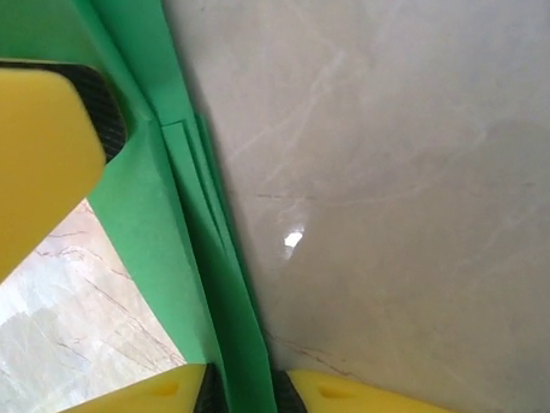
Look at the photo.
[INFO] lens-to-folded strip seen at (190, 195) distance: 8.3 centimeters
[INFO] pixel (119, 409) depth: 6.9 centimeters
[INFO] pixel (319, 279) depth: 7.8 centimeters
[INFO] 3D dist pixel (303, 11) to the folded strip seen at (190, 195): 3.6 centimeters
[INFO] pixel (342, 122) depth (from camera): 6.5 centimeters
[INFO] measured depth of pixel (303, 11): 6.3 centimeters
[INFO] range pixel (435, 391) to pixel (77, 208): 8.9 centimeters
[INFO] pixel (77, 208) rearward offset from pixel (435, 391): 4.2 centimeters
